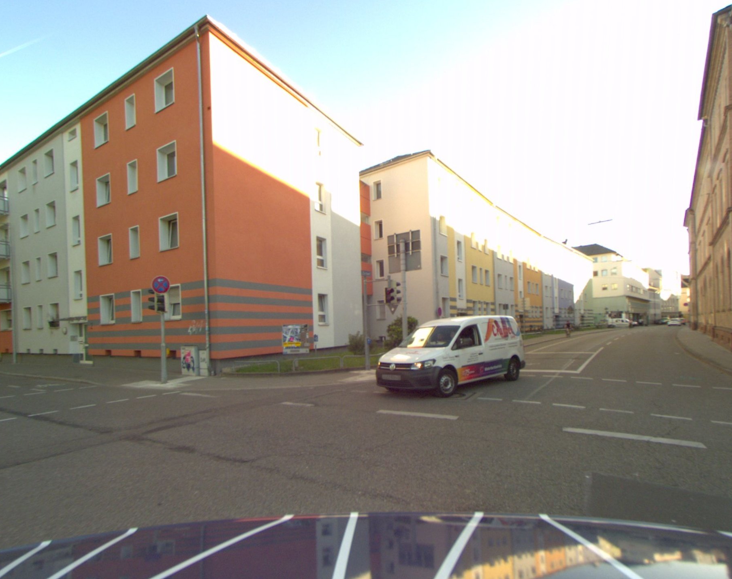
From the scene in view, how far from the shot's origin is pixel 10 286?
953 inches

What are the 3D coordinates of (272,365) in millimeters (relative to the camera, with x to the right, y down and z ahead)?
(-3723, 3013, 14233)

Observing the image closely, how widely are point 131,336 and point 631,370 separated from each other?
19.1 meters

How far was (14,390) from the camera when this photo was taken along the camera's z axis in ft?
39.1

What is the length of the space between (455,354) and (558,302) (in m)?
49.8

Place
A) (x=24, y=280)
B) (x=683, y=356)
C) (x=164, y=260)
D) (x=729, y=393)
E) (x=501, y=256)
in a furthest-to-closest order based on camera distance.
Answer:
(x=501, y=256)
(x=24, y=280)
(x=683, y=356)
(x=164, y=260)
(x=729, y=393)

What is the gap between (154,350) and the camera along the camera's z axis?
47.5 feet

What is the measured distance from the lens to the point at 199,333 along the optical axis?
42.9 feet

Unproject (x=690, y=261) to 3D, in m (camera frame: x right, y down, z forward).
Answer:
(42.97, -3.46, 50.97)

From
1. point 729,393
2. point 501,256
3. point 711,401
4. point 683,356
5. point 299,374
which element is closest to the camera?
point 711,401

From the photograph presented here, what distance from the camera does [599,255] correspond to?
79939 mm

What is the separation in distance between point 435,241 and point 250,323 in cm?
1402

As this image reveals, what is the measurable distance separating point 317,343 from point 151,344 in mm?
6846

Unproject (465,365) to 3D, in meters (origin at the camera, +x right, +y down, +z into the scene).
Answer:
(2.23, 1.71, 8.19)

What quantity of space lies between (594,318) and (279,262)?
68445mm

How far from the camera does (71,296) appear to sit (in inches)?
731

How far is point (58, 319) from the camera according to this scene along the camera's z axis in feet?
63.8

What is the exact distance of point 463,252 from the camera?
2803 centimetres

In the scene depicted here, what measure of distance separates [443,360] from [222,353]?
8.29m

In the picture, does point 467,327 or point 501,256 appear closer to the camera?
point 467,327

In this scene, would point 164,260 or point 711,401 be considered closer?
point 711,401

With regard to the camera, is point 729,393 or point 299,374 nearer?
point 729,393

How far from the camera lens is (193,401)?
9052 millimetres
